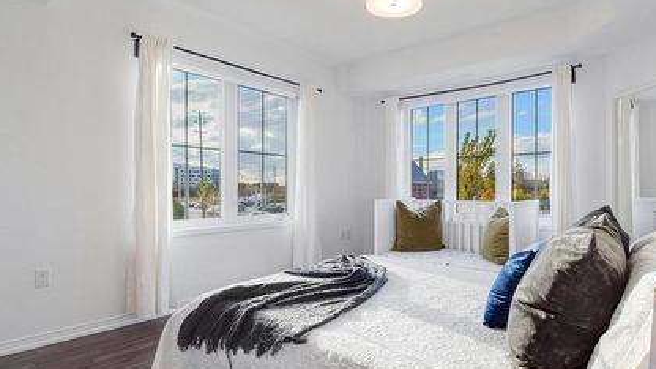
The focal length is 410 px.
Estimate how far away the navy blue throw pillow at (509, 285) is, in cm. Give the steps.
Opposite edges: (535, 243), (496, 328)
Physical size: about 37.3 cm
Size in the image = sqrt((535 - 496)^2 + (328 - 243)^2) = 94 px
Distance = focal length * physical size / size in the image = 410 * 37.3 / 94 = 162.7 cm
